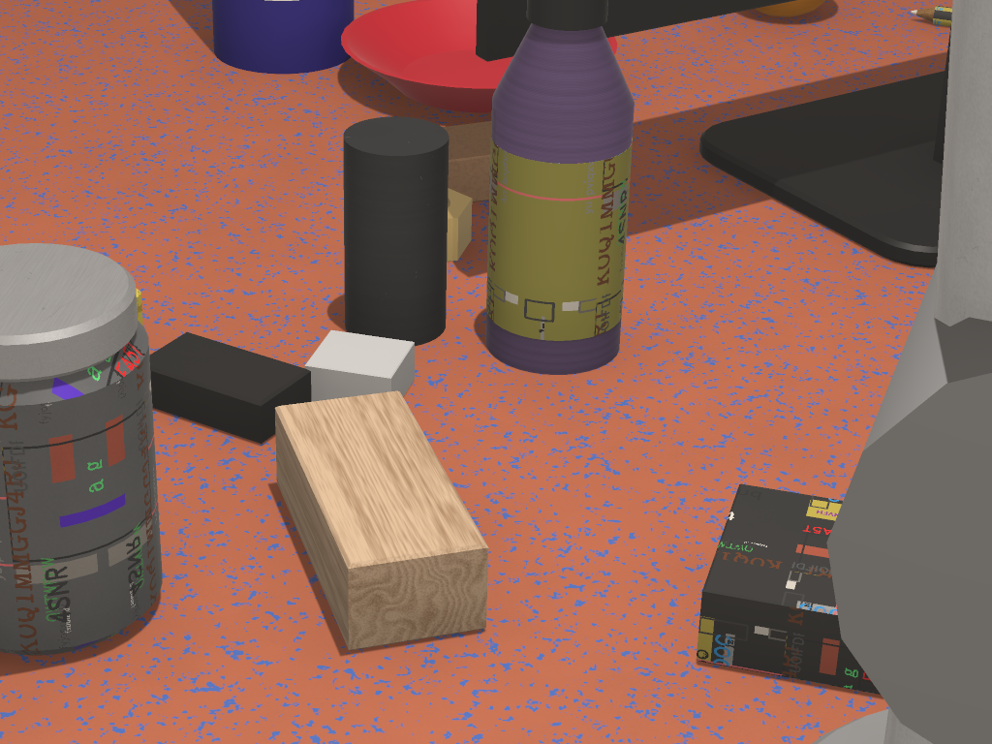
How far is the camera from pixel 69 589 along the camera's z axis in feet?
2.069

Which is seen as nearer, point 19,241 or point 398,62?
point 19,241

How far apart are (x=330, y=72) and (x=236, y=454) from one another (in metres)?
0.401

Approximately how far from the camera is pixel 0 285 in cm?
62.1

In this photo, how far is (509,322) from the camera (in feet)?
2.668

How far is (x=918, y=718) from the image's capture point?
448mm

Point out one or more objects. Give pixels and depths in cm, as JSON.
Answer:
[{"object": "block", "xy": [359, 366], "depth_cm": 78.2}, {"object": "bottle", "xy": [559, 195], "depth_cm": 78.0}]

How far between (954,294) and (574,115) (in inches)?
13.48

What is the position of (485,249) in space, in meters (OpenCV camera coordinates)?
(-0.004, -0.054, 0.917)

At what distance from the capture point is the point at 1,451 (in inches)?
23.81

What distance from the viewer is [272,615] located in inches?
26.30

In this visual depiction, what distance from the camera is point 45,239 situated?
0.914 meters

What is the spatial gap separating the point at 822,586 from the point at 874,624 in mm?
202

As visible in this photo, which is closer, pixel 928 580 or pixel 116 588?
pixel 928 580

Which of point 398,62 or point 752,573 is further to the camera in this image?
point 398,62

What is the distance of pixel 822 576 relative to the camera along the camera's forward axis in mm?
647

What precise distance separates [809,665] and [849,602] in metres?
0.205

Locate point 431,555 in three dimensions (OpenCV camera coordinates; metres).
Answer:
(-0.020, 0.056, 0.644)
